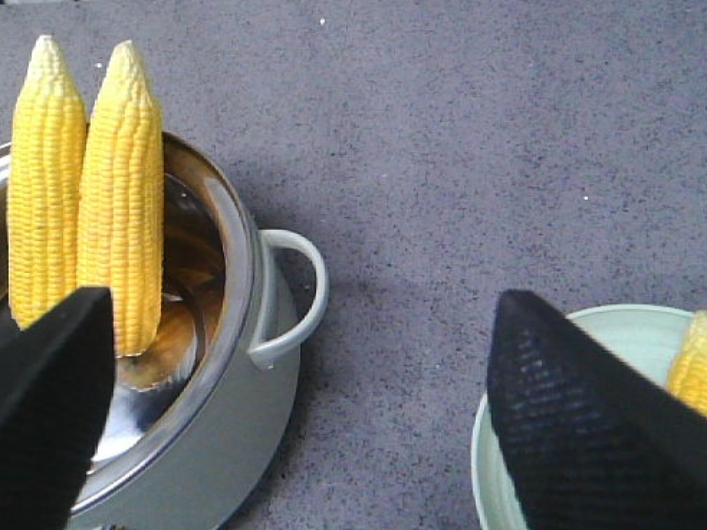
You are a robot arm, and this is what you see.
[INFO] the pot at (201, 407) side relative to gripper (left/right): Left
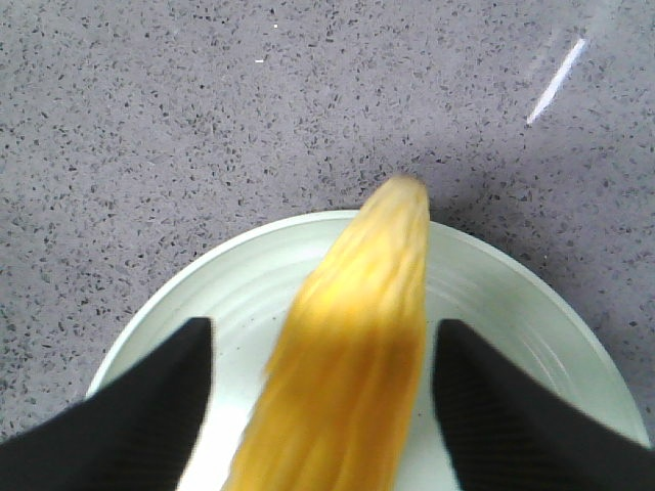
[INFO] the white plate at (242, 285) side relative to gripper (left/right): Left
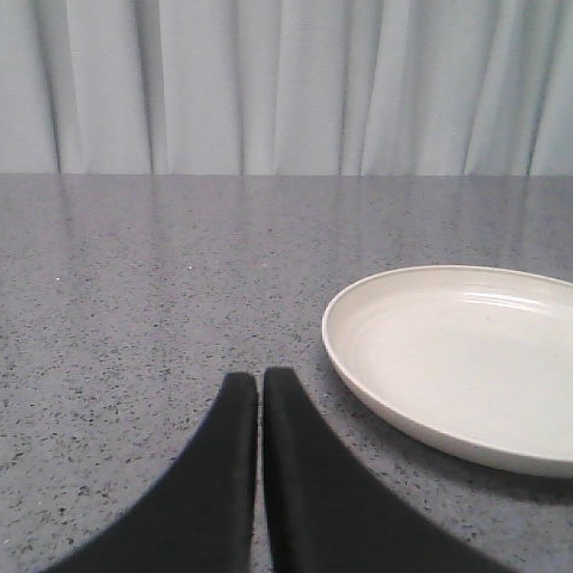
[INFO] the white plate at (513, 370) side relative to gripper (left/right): Right
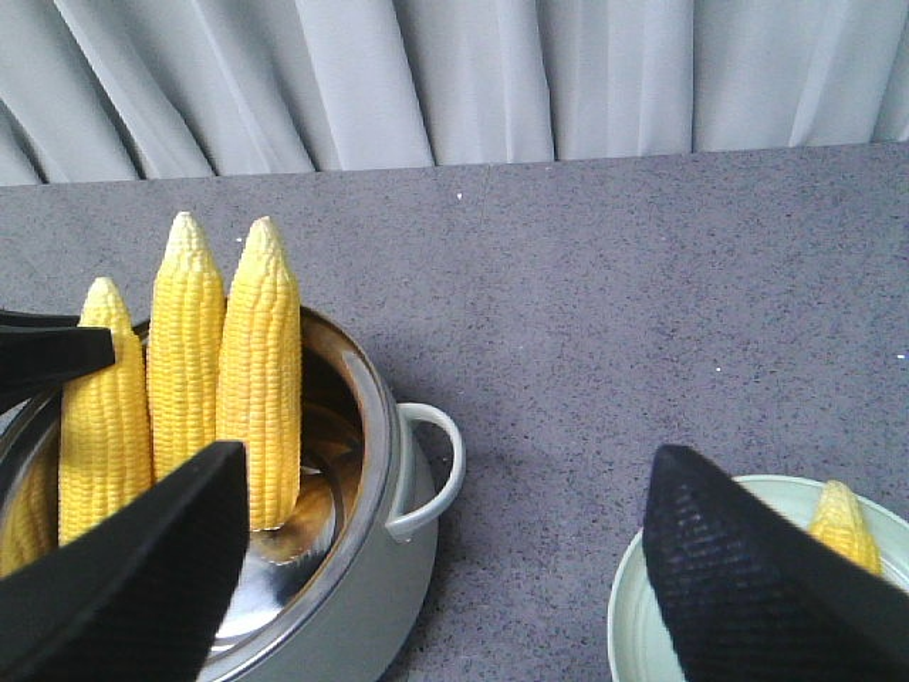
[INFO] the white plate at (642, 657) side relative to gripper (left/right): Right
